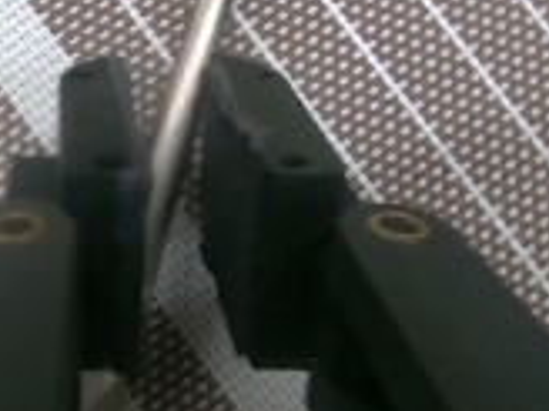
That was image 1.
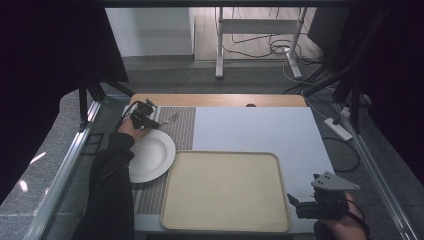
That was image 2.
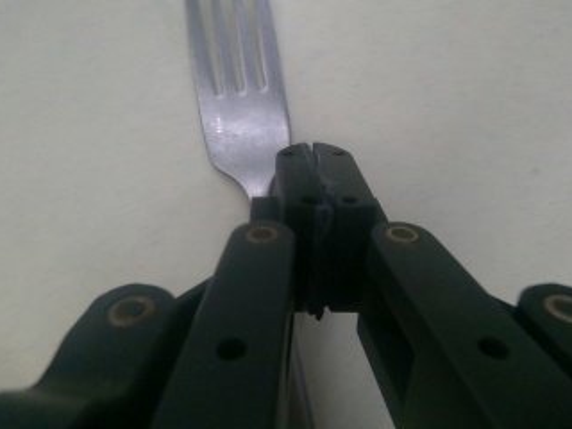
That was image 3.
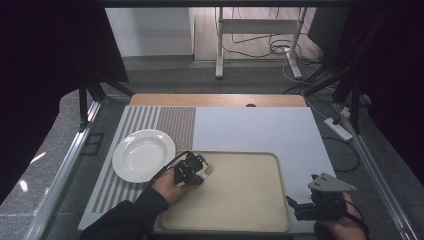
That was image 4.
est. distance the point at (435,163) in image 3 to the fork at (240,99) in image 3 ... 5.8 cm
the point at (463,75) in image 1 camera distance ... 12.0 cm
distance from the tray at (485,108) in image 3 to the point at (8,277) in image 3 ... 14.0 cm
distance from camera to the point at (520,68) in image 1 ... 12.2 cm
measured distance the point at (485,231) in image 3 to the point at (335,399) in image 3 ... 6.6 cm
